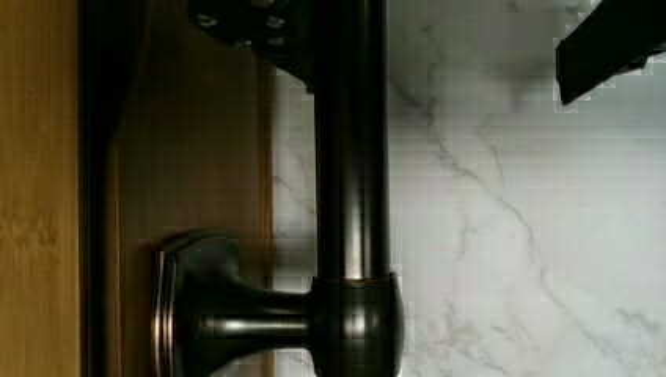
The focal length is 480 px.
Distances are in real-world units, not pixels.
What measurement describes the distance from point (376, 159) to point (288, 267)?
101 mm

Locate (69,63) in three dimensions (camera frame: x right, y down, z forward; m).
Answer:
(-0.055, -0.025, 0.100)

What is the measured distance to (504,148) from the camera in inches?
8.09

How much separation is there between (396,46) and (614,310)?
0.14 m

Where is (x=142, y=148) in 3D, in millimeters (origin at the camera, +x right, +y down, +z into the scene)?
(-50, -9, 122)

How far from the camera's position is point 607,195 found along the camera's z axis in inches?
7.79

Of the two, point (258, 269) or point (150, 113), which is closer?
point (150, 113)

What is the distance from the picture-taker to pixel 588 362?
0.20 metres

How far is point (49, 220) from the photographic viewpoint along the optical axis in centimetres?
10.1

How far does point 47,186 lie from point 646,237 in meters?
0.21

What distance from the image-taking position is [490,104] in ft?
0.68

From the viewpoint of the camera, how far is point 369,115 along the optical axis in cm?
13.5

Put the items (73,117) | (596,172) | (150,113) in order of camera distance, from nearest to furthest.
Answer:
(73,117)
(150,113)
(596,172)

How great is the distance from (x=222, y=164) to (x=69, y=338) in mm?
80

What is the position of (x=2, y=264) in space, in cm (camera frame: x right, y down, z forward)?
(-7.1, 1.7, 10.2)

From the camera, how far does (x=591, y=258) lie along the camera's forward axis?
19.9 cm

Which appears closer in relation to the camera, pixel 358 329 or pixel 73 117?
pixel 73 117

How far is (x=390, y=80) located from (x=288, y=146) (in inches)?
2.15

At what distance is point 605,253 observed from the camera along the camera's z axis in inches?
7.79

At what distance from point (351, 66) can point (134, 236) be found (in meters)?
0.07

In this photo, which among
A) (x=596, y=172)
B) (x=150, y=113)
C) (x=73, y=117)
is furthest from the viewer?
(x=596, y=172)

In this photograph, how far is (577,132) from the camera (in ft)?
0.66

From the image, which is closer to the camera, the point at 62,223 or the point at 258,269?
the point at 62,223
